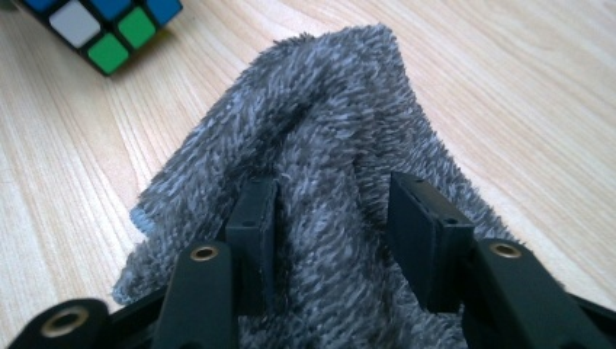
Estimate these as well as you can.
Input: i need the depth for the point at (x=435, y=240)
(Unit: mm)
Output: 70 mm
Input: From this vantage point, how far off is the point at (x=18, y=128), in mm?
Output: 152 mm
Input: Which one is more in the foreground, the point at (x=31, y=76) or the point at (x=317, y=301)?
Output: the point at (x=317, y=301)
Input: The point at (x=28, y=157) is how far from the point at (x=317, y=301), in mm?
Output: 152 mm
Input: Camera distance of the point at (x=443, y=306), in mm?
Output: 72 mm
